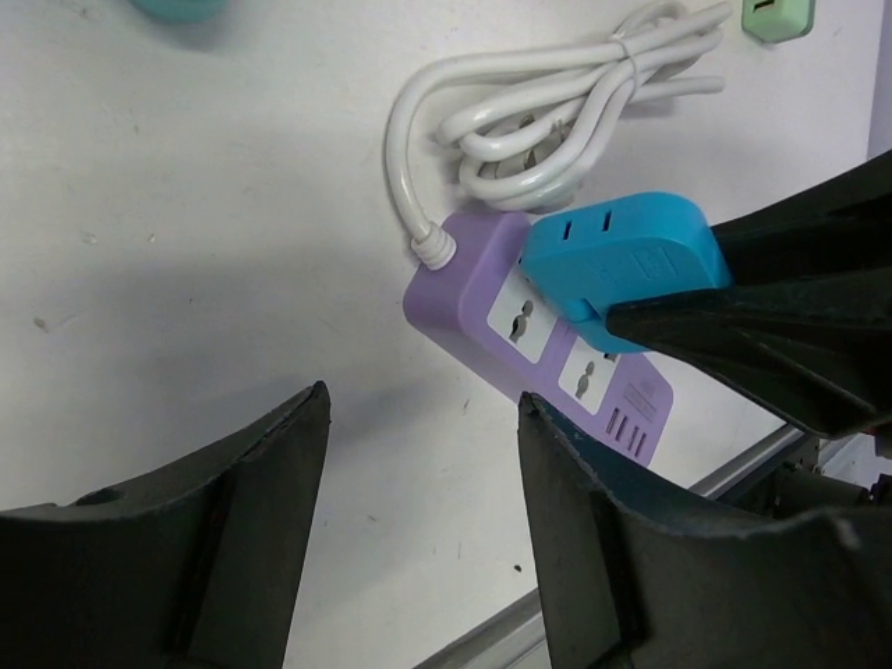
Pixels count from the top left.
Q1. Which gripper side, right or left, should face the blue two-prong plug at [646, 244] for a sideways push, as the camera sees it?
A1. right

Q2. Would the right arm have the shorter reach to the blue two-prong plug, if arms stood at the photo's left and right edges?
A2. yes

